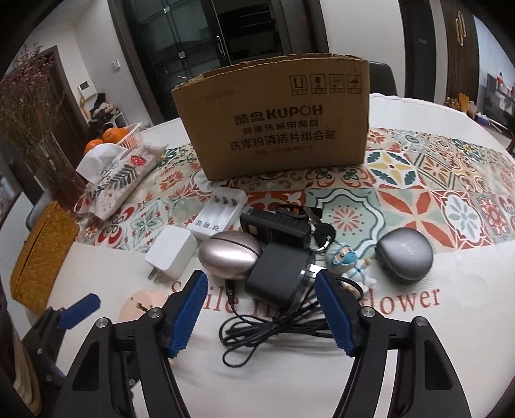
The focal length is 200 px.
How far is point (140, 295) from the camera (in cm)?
15.1
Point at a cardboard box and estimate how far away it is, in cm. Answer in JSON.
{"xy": [290, 112], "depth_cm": 19.6}
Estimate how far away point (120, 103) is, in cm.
128.5
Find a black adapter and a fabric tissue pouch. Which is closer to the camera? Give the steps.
Black adapter: at (276, 282), depth ≈ 14.3 cm
Fabric tissue pouch: at (102, 198), depth ≈ 27.4 cm
Comparison: 14.3 < 27.4
Answer: black adapter
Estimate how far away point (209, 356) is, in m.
0.138
